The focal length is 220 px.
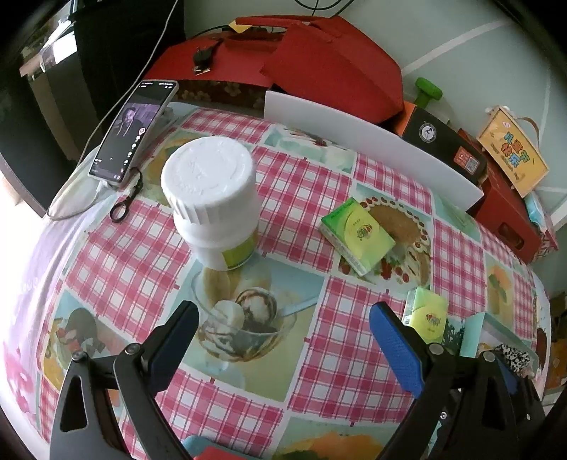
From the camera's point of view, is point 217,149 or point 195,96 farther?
point 195,96

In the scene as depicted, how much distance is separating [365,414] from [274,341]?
10.8 cm

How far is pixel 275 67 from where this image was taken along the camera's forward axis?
24.5 centimetres

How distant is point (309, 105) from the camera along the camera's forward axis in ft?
0.887

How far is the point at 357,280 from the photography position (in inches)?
7.52

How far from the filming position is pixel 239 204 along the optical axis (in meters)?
0.105

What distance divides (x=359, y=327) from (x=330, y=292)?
41 mm

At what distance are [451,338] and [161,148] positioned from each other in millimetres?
418

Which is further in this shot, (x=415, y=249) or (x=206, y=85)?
(x=206, y=85)

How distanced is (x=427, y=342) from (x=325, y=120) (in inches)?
12.11

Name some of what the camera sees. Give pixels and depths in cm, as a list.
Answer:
- white bottle [213,198]: 9.3 cm

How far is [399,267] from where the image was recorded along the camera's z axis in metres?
0.201

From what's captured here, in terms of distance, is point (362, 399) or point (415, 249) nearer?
point (362, 399)

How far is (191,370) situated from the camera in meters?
0.139

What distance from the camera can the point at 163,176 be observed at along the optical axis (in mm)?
95

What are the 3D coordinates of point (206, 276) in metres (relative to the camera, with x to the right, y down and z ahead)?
(-0.065, 0.029, 0.177)

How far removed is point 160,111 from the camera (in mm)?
206

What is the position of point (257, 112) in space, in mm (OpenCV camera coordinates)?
(-57, -292, 419)
